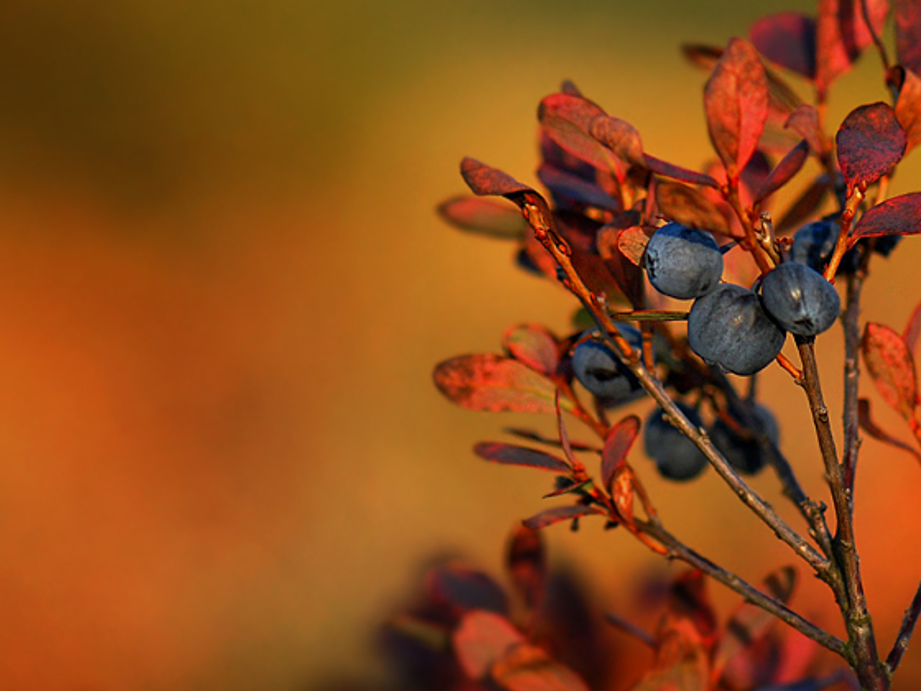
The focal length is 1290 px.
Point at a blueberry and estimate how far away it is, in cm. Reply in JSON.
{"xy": [734, 329], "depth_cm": 11.5}
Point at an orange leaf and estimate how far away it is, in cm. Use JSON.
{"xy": [494, 384], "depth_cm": 13.7}
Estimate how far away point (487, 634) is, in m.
0.15
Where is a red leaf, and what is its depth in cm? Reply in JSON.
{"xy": [735, 104], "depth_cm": 11.7}
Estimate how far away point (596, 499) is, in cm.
12.7
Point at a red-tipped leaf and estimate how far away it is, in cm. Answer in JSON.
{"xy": [910, 214], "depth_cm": 11.4}
